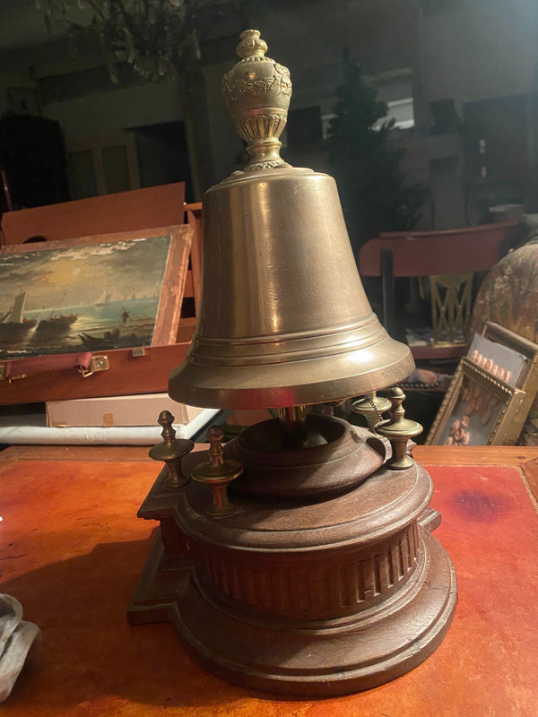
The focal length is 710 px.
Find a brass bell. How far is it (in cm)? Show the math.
Position in the image: (279, 275)
Edge pixels: (249, 30), (295, 404)
Apparent size = √((295 - 249)² + (404 - 30)²) = 377 px
Physical size ≈ 29.8 cm
Depth = focal length × physical size / apparent size = 710 × 29.8 / 377 = 56.1 cm
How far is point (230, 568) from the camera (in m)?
0.583
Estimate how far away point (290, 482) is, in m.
0.577
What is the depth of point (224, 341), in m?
0.570
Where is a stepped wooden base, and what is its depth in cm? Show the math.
Position in the image: (300, 583)
Edge pixels: (139, 583), (454, 583)
Apparent size = 454 - 139 = 315 px
Physical size ≈ 25.3 cm
Depth = focal length × physical size / apparent size = 710 × 25.3 / 315 = 57.0 cm
